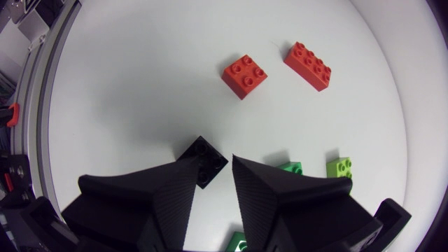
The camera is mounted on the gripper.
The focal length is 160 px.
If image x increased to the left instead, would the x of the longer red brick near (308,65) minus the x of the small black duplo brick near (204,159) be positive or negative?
Negative.
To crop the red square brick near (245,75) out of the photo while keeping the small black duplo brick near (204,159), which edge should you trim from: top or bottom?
Top.
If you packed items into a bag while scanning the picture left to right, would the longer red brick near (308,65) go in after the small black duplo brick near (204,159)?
Yes.
